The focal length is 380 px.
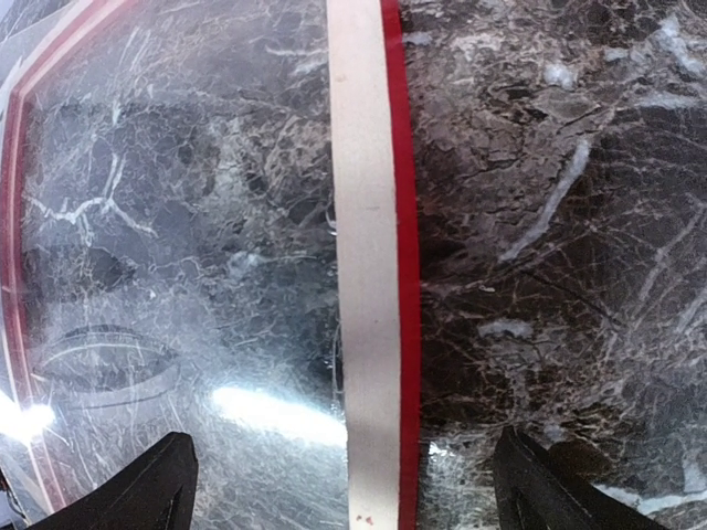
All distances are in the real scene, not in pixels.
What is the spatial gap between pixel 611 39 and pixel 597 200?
0.161 ft

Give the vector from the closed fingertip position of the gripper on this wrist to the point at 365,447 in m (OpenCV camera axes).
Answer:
(0.006, 0.001, 0.009)

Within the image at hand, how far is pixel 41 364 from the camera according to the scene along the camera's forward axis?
228mm

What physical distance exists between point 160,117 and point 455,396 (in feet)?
0.53

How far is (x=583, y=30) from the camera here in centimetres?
7.9

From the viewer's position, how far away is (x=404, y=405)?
99 millimetres

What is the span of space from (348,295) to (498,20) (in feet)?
0.30

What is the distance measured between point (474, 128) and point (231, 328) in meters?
0.11

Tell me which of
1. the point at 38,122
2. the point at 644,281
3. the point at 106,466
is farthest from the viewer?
the point at 38,122

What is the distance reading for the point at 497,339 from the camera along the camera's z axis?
9.6 cm

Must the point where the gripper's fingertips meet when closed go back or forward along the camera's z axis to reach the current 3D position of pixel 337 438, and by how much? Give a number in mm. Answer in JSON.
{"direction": "forward", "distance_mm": 25}

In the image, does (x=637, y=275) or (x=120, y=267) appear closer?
(x=637, y=275)

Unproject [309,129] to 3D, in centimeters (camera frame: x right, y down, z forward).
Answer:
(-1.1, -4.4, 11.6)

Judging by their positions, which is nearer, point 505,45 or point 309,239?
point 505,45

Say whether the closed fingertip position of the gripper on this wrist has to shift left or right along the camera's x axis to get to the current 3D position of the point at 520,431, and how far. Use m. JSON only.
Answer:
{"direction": "right", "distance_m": 0.051}

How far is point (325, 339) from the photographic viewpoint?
11.8cm

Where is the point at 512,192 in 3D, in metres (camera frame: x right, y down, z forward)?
(0.045, -0.019, 0.092)

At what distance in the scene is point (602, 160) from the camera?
3.20 inches

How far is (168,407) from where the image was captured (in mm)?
155

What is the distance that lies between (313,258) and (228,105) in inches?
2.70

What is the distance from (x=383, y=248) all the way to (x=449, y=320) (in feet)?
0.09

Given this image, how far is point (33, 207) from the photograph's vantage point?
0.22 m

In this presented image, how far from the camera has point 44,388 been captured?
0.23 meters

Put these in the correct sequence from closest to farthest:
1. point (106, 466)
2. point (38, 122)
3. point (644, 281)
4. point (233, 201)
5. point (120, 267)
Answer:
point (644, 281)
point (233, 201)
point (120, 267)
point (106, 466)
point (38, 122)

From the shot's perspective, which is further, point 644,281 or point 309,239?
point 309,239

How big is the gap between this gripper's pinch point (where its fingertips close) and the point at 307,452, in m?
0.04

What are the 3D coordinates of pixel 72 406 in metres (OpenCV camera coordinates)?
(-0.191, 0.099, 0.206)
